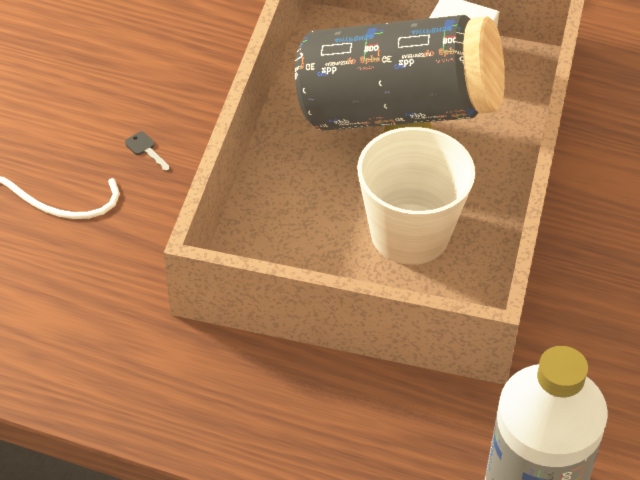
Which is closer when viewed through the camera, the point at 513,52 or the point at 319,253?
the point at 319,253

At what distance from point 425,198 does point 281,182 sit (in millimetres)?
120

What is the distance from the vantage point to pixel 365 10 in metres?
1.356

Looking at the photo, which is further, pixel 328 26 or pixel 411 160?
pixel 328 26

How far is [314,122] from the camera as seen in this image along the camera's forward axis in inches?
47.10

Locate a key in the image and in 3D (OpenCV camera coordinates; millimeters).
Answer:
(145, 147), at (-146, -77, 1247)

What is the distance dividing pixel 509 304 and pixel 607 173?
0.233m

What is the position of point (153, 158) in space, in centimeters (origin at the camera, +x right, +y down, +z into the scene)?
(-13.8, -6.8, 124.1)

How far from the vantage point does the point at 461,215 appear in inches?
47.41

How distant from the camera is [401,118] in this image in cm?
117.6

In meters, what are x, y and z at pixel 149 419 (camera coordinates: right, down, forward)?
(-0.123, 0.130, 1.081)

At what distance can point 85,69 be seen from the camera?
1310 millimetres

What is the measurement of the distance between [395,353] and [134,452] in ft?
0.670

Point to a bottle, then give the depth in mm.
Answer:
[548, 421], 935 mm

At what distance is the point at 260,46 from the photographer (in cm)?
122.3

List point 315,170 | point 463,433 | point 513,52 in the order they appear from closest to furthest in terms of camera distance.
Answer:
point 463,433 < point 315,170 < point 513,52

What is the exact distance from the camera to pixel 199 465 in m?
1.057

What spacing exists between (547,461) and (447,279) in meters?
0.245

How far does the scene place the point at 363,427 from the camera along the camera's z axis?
1.079 meters
